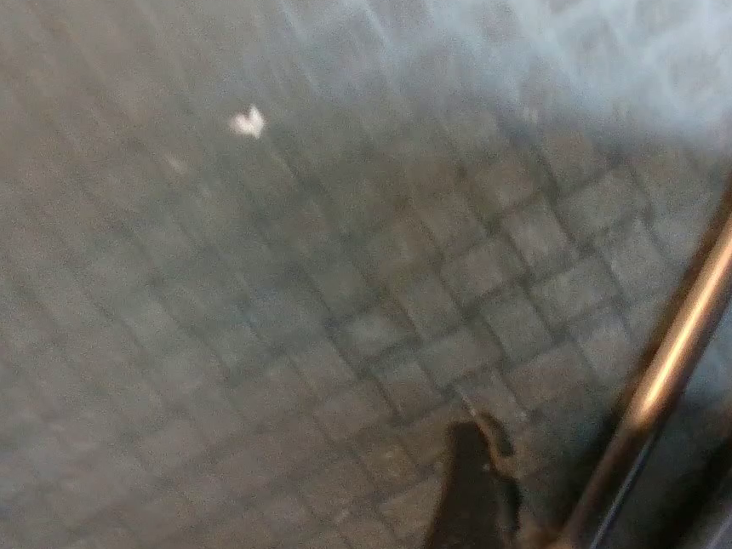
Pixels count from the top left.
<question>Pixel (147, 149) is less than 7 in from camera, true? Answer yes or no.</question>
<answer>Yes.</answer>
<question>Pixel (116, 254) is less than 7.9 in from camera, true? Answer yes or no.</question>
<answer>Yes.</answer>
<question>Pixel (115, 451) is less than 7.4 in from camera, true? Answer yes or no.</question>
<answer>Yes.</answer>
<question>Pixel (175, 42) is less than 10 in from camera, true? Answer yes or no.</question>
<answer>Yes.</answer>
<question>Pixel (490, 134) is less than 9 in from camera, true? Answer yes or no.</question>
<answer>Yes.</answer>
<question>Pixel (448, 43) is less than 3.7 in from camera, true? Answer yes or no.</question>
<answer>No.</answer>
